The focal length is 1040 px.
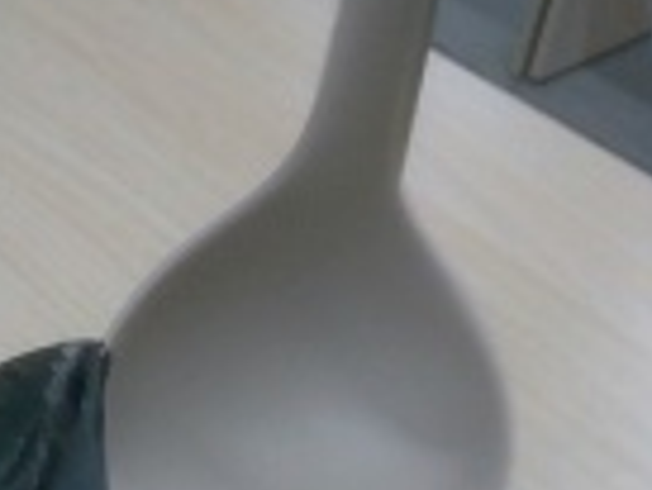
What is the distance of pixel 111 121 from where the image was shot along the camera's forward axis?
52.5 cm

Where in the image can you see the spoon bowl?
(311, 382)

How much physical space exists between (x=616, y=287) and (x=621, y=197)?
0.078 metres

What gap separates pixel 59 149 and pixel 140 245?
8.1cm

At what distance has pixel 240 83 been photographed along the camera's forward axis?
1.879 ft

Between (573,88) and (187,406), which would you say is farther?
(573,88)

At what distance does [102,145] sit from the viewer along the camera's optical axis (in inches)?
20.03

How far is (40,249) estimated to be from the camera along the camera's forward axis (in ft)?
1.444

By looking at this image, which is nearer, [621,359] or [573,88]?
[621,359]

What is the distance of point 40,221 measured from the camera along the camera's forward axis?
1.495 ft

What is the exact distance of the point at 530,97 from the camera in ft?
7.378

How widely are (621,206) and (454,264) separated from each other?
0.371 ft

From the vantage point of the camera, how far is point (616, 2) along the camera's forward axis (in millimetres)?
2340

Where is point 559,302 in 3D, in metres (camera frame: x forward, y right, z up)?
(0.465, 0.104, -0.026)

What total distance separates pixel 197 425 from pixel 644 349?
0.299 meters

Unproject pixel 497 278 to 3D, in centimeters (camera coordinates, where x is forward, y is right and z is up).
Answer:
(47.2, 7.7, -1.6)

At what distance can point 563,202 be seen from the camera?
53.0 cm

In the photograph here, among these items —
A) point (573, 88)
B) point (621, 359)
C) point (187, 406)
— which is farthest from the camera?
point (573, 88)
